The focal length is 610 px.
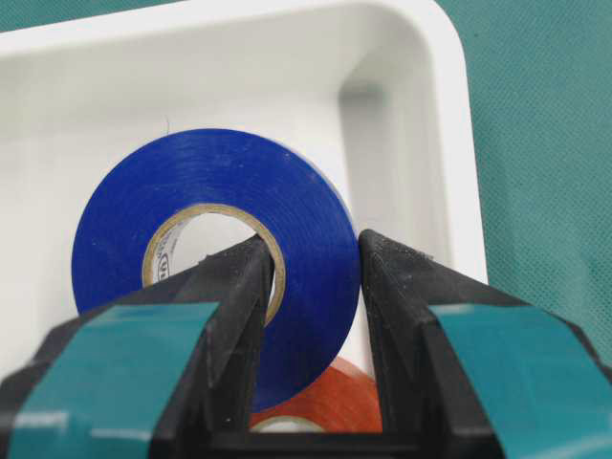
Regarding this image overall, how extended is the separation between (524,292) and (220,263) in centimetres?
11.7

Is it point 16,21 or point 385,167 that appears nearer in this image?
point 385,167

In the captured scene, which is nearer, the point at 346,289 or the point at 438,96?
the point at 346,289

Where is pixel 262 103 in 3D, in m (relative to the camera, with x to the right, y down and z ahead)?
(-0.012, -0.044, 0.219)

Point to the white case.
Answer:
[421,115]

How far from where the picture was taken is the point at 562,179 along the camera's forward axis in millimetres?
202

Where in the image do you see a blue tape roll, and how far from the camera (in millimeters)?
[221, 183], 141 millimeters

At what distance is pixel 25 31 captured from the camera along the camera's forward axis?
19.3 centimetres

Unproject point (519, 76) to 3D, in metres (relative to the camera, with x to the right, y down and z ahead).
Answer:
(0.076, -0.051, 0.206)

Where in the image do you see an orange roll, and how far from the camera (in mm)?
(325,403), 191 mm

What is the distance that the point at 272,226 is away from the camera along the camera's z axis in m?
0.141

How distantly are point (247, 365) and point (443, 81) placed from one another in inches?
3.72

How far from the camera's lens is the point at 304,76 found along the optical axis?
0.209 metres

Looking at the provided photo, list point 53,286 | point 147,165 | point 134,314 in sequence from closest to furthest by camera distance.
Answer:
1. point 134,314
2. point 147,165
3. point 53,286

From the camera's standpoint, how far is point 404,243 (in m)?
0.204

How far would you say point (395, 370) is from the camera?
126 mm

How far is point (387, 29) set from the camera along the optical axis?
0.179 metres

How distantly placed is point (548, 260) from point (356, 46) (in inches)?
3.71

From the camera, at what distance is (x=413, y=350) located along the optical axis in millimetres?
102
